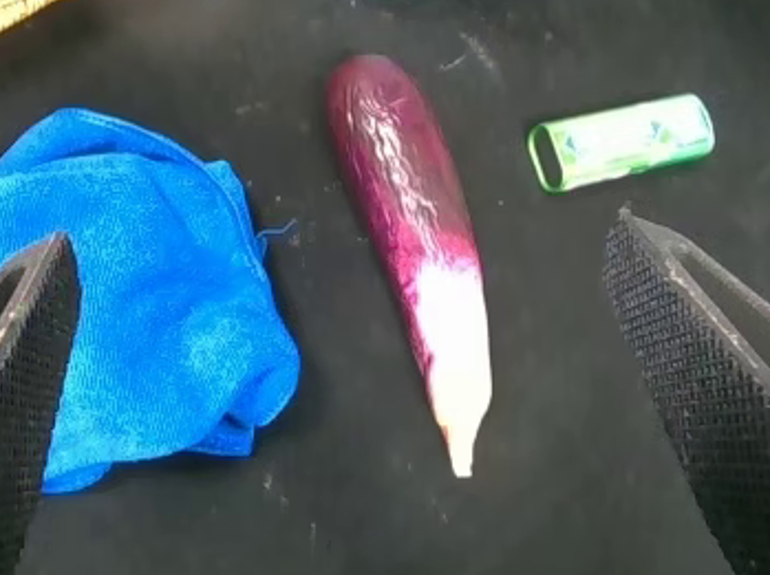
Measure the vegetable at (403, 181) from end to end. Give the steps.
Actual size ≈ 15.0 cm
Opposite edges: (358, 59), (487, 408)
Size in pixels = sqrt((487 - 358)^2 + (408 - 59)^2) = 372 px
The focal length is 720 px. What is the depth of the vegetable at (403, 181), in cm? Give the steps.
Depth = focal length * actual size / size in pixels = 720 * 15.0 / 372 = 29.0 cm
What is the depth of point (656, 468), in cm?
30.2
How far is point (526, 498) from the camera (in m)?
0.289
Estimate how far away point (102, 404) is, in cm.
22.5
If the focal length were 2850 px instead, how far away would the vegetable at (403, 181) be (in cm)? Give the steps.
Depth = focal length * actual size / size in pixels = 2850 * 15.0 / 372 = 114.9 cm
